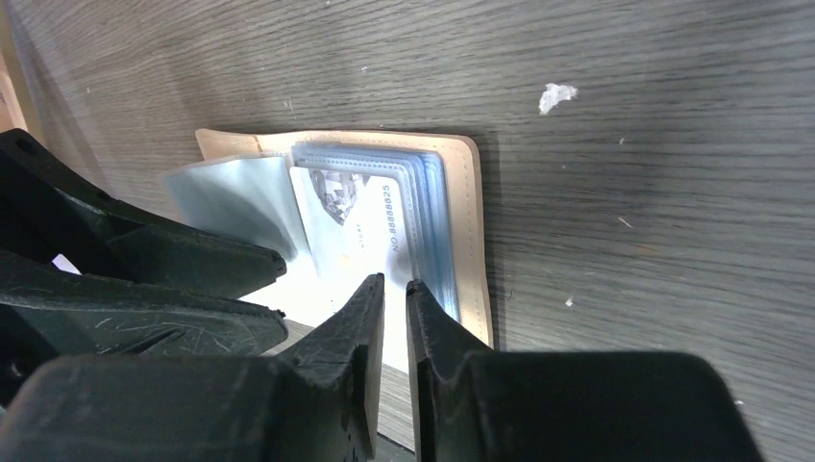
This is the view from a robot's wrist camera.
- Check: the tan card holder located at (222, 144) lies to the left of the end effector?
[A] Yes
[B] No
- A
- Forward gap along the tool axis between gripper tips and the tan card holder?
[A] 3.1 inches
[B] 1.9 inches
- A
